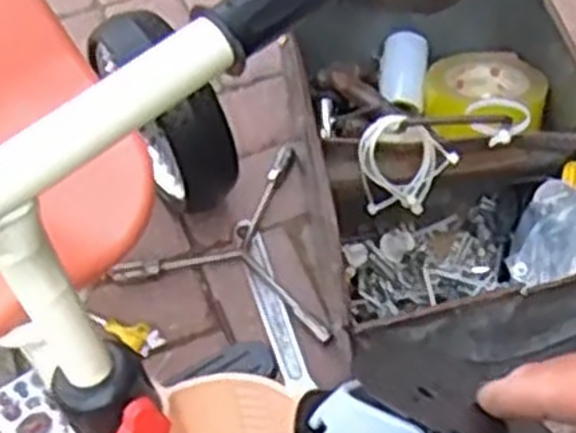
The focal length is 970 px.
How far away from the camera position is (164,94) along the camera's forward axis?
0.380 m

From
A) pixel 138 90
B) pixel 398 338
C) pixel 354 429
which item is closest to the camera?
pixel 354 429

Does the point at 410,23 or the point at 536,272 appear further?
the point at 410,23

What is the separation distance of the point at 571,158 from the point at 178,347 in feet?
1.356

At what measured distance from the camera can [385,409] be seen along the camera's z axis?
286mm

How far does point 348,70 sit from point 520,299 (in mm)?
368

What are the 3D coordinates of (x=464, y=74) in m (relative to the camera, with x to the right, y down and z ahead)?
(0.190, -0.153, 1.042)

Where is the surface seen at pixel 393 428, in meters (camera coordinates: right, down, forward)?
(0.031, 0.063, 0.285)

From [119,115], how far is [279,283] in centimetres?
57.8

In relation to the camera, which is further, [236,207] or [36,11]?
[236,207]

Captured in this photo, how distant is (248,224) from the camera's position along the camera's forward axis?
99.3 centimetres

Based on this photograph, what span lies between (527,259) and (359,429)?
2.001 ft

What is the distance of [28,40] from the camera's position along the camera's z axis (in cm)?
64.5

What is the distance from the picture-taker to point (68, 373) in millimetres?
439

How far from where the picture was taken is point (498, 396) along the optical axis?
29.4cm

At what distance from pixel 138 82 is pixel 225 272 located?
1.956 ft

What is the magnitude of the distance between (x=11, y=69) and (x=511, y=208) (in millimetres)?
488

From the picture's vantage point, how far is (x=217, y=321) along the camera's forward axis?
0.942 m

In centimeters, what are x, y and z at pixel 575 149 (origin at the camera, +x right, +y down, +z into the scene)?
(26.6, -6.2, 88.9)

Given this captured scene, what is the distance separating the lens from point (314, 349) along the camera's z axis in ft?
2.949

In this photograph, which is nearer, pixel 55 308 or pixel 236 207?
pixel 55 308

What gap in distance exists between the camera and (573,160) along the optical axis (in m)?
0.913

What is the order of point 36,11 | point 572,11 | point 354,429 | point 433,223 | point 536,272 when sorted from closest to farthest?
point 354,429, point 36,11, point 536,272, point 433,223, point 572,11
